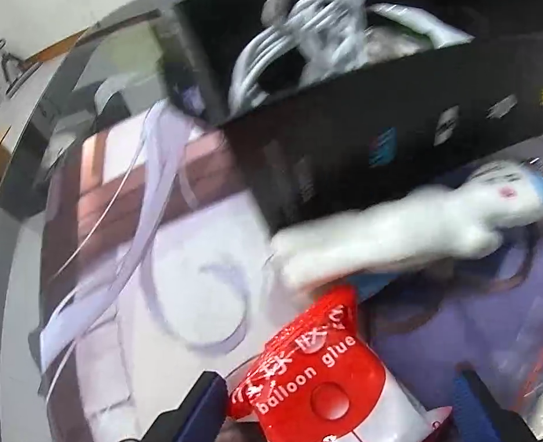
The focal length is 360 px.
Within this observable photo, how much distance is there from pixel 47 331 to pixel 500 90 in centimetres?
24.6

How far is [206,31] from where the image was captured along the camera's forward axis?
0.167m

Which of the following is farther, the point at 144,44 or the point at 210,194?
the point at 144,44

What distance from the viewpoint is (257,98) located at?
4.25 inches

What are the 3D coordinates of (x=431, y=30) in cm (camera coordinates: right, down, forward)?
(6.7, -9.1, 13.6)

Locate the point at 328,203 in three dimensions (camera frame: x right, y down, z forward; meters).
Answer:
(0.022, -0.007, 0.137)

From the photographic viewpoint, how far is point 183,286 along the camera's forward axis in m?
0.154

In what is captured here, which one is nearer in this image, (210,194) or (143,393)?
(143,393)

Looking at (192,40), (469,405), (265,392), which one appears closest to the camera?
(469,405)

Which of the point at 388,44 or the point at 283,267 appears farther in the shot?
the point at 388,44

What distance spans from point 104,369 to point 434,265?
0.154m

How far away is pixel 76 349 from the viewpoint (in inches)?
6.01

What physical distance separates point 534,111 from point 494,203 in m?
0.069

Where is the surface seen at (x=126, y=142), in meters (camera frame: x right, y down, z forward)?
(-0.097, -0.055, 0.220)

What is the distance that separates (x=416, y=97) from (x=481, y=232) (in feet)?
0.171

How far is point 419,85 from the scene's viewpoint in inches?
4.01

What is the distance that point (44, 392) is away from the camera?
5.72 inches

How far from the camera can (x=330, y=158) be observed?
11.7 cm

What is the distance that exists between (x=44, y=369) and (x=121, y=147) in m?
0.141

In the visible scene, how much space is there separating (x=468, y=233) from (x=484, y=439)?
0.070m

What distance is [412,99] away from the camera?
0.107m

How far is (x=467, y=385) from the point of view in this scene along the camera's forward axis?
0.274 feet

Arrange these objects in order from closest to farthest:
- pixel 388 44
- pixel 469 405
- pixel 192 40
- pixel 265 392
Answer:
pixel 469 405 → pixel 265 392 → pixel 192 40 → pixel 388 44
